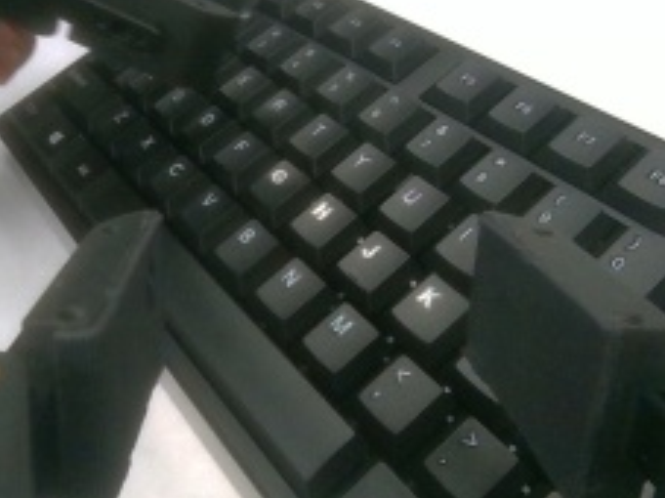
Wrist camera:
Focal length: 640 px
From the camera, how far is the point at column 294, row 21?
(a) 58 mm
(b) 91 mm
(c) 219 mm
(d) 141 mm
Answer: c
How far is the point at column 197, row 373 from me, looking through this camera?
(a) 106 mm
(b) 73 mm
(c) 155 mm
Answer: c
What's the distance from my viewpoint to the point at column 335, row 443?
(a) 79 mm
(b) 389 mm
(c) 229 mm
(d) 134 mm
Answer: d
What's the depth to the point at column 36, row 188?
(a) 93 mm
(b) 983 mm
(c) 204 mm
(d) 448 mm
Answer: c
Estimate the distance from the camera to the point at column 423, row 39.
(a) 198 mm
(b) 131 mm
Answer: a
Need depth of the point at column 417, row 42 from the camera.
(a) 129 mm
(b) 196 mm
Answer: b
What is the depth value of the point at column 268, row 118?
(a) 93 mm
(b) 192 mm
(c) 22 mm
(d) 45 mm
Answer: b
